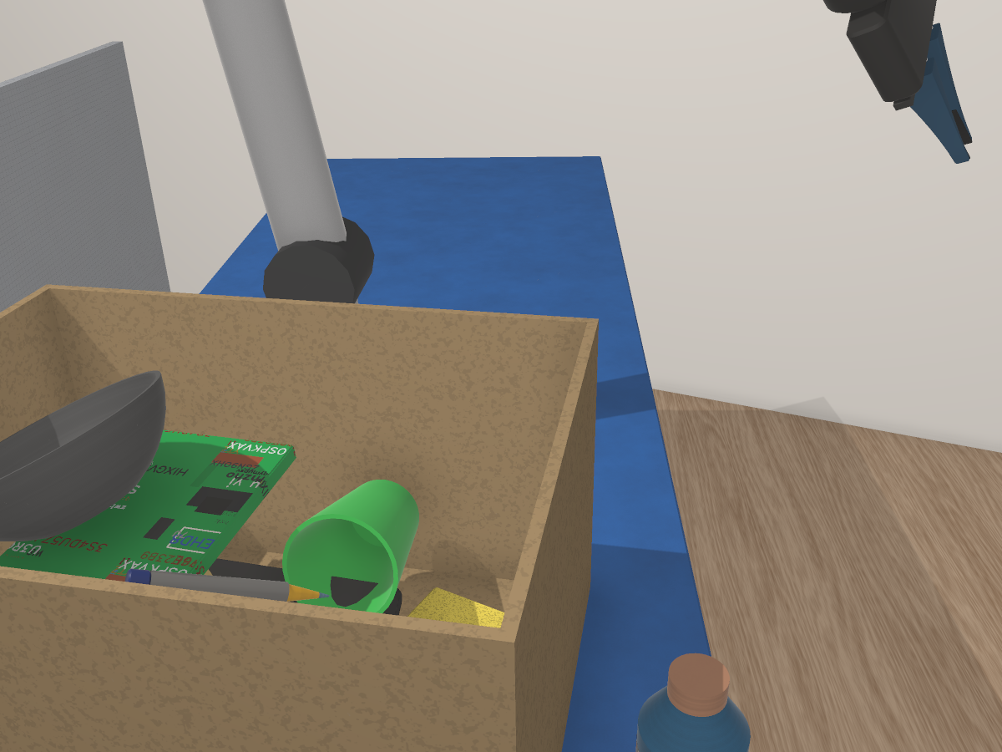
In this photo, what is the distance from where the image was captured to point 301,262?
0.780 meters

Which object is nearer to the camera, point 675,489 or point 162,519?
point 162,519

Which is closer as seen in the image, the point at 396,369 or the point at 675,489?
the point at 396,369

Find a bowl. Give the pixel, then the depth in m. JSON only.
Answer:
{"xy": [82, 461], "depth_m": 0.513}

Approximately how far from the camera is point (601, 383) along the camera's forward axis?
100.4 centimetres

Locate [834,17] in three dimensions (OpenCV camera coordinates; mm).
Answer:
(817, -878, 2322)

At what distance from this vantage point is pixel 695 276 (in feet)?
9.059

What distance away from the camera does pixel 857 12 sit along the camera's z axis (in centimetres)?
63.4

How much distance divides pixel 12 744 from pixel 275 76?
0.496m

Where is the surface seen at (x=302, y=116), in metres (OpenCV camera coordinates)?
(-0.157, -0.205, 0.751)

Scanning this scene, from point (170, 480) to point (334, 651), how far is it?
292 mm

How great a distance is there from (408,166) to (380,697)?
1515 mm

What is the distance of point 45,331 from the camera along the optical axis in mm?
679

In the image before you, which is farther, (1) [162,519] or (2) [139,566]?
(1) [162,519]

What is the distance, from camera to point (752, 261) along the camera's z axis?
267.0 cm

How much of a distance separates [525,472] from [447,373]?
9.2cm

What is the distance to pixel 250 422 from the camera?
699mm

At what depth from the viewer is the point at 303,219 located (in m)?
0.777
